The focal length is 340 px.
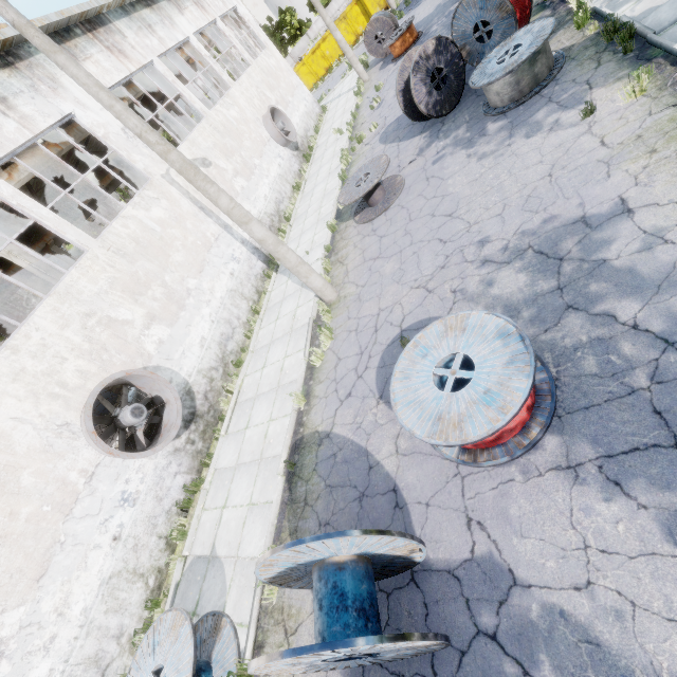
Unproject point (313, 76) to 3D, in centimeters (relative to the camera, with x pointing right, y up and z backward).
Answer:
(-267, 2813, -3638)

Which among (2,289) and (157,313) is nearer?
(157,313)

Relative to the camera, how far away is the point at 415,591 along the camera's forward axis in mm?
4418

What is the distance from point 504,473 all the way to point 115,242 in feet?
37.7

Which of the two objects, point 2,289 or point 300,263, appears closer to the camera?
point 300,263

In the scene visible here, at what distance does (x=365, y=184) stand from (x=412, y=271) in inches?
162

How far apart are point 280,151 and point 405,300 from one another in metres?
16.0

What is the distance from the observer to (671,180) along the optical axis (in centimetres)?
503

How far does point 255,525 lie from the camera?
7035 millimetres

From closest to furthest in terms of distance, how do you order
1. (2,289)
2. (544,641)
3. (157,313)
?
1. (544,641)
2. (157,313)
3. (2,289)

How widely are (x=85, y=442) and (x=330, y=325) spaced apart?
6496mm

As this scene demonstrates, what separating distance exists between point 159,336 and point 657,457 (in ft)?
36.1

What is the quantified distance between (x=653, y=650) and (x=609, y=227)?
523 centimetres

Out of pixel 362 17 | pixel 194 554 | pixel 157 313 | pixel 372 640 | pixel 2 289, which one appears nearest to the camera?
pixel 372 640

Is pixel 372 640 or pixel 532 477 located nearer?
pixel 372 640

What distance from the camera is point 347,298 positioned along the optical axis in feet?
30.8

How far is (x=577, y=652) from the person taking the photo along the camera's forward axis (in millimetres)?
3223

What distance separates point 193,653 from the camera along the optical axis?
5203 mm

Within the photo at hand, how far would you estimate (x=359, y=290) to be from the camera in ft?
30.2

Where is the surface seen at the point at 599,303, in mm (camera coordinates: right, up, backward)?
(3689, 501, -4789)

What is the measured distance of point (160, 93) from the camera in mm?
26562

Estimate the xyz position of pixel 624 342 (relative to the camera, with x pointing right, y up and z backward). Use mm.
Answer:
(3652, -47, -4320)

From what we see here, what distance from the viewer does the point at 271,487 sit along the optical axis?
739cm
